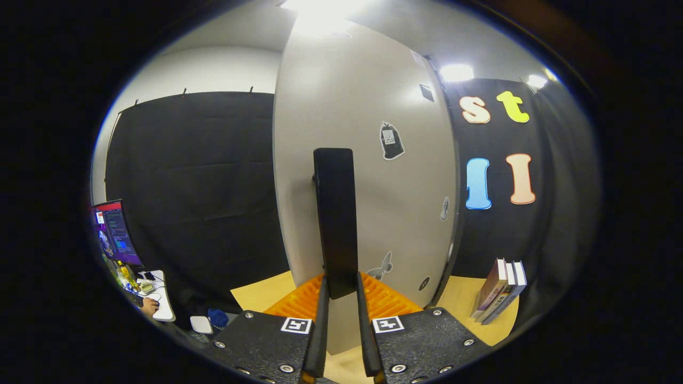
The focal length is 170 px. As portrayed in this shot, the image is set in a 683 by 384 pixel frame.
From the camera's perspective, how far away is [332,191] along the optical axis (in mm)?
129

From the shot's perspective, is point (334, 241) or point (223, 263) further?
point (223, 263)

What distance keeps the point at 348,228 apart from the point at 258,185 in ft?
3.67

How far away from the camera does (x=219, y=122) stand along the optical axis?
84.1cm

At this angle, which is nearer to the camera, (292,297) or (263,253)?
(292,297)

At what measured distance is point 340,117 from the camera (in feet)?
0.50

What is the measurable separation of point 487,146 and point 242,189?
1.51m

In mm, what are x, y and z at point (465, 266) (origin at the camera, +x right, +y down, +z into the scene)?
(723, 475, 809)

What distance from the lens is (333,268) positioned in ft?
0.45

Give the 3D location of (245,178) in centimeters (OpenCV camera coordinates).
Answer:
(-66.7, -15.1, 101.2)

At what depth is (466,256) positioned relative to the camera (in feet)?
2.65

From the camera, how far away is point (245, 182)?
39.86 inches

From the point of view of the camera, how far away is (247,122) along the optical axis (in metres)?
0.98

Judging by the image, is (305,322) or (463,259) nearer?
(305,322)

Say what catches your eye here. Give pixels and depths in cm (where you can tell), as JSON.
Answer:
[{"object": "table", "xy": [469, 298], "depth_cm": 43.9}, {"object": "cabinet door", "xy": [368, 160]}]

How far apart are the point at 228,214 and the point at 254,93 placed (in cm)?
106.1

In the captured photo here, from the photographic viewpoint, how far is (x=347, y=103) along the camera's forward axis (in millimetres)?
154

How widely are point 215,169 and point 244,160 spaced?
0.703 feet
